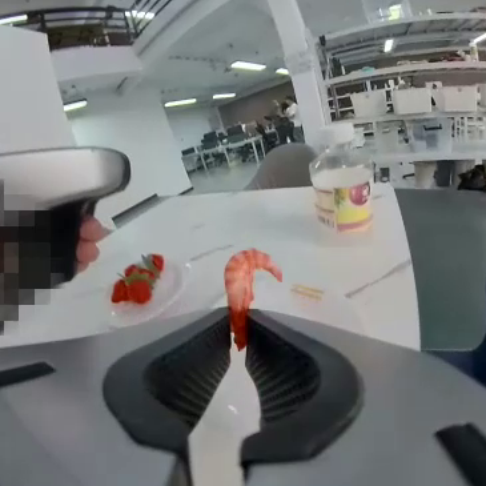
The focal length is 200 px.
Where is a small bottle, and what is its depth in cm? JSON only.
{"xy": [341, 172], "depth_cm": 19.9}
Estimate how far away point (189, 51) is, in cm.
298.6
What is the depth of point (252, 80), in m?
5.235
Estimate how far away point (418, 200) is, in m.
1.474
